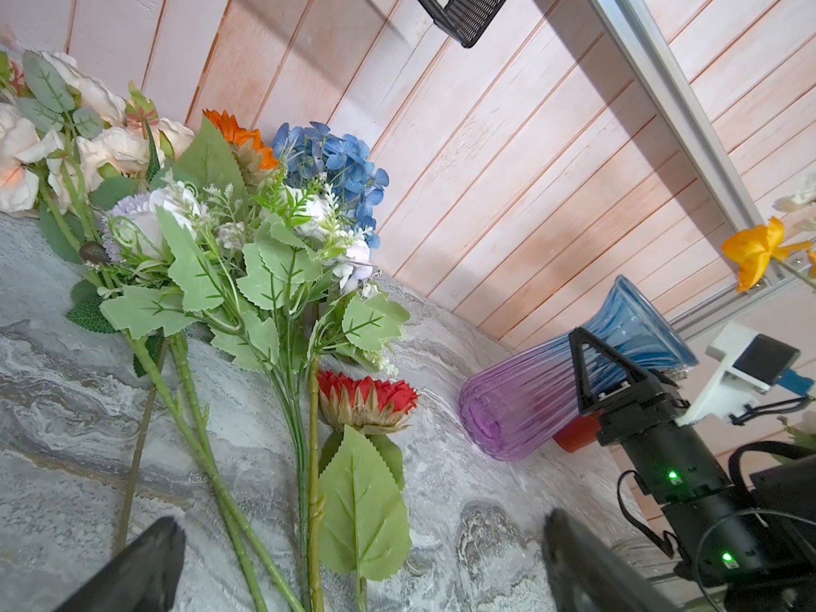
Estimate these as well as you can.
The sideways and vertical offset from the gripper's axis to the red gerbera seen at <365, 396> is 0.8 cm right and 8.7 cm down.
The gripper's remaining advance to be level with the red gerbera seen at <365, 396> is 16.8 cm.
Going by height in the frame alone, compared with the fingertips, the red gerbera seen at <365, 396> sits higher.
